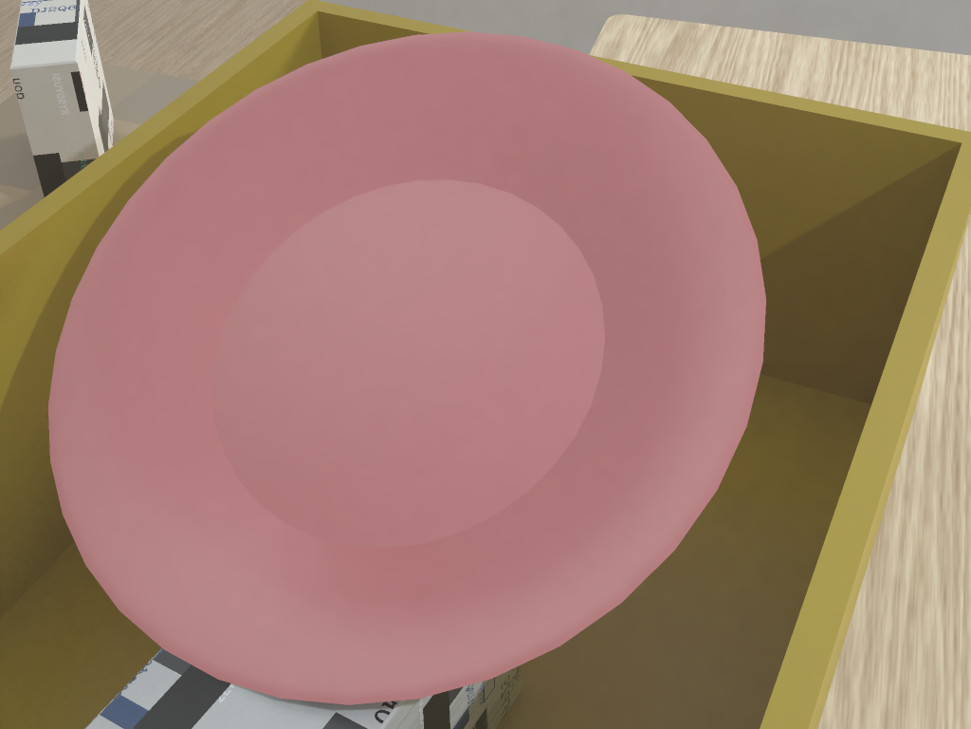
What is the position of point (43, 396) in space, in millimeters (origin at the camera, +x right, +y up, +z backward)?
(-140, -10, -404)

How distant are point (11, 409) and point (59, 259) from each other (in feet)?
0.159

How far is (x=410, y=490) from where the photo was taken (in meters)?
0.339

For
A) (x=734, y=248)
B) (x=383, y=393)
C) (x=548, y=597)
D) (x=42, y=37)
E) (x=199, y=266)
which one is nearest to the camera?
(x=548, y=597)

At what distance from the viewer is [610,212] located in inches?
14.01

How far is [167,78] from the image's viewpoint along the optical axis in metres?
0.708

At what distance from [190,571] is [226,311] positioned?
0.274ft

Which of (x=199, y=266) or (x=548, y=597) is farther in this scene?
(x=199, y=266)

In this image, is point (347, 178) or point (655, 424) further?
point (347, 178)

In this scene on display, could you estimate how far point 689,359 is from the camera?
325mm

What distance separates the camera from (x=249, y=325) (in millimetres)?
376

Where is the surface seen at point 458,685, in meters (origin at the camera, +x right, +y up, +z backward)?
(-0.006, -0.075, -0.297)

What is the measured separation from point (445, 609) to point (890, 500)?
213mm

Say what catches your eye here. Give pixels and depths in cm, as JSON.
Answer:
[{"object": "plate", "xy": [407, 367], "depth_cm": 35.6}]

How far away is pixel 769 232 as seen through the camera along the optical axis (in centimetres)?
46.6

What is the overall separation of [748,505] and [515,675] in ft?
0.389

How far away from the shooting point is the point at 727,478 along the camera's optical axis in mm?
462

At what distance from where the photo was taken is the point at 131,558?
0.336 meters
